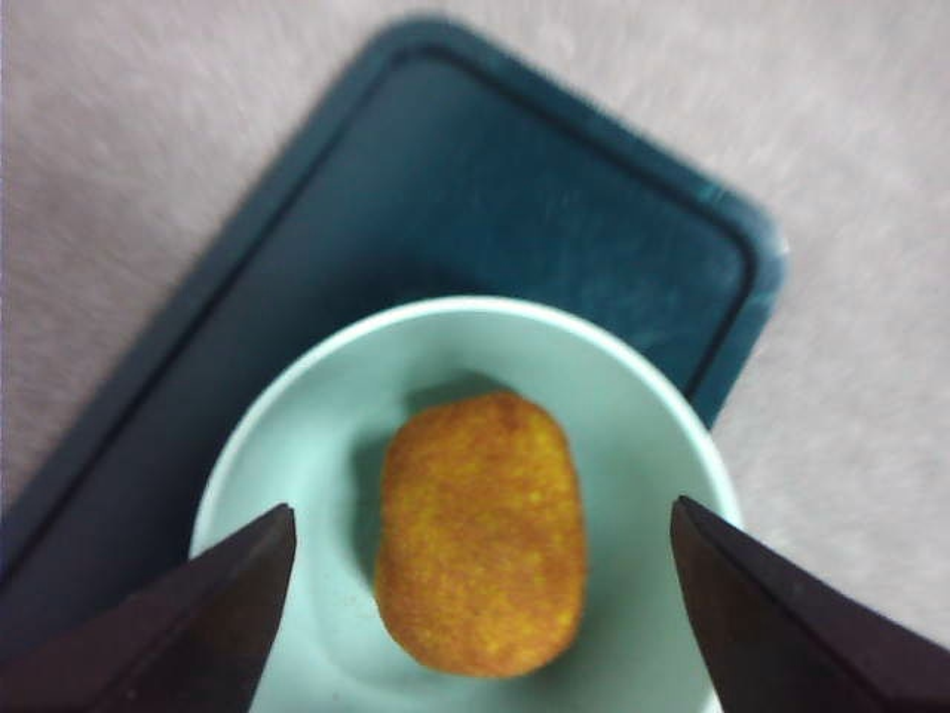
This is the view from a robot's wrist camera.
> Report the depth value at the golden-brown oval fruit.
16.0 cm
> Exceeds 4 cm in width: the golden-brown oval fruit?
yep
